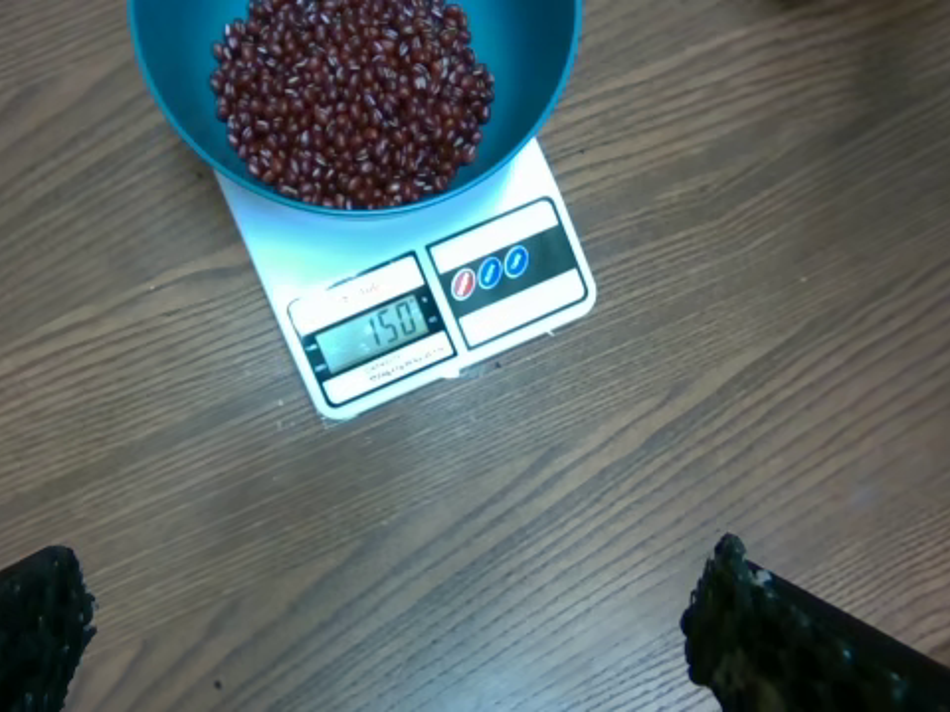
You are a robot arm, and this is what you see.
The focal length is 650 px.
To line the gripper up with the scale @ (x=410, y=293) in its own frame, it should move 0.5 cm right and 3.8 cm down.
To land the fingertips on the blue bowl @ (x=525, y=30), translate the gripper 5.4 cm right, 7.8 cm up and 24.3 cm forward.
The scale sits 31.5 cm from the camera.
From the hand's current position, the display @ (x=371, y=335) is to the left.
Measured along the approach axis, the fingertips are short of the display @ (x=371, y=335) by 21.8 cm.
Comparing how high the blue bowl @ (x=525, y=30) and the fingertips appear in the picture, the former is higher.
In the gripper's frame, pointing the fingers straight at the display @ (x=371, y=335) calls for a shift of 1.5 cm left and 5.7 cm down.
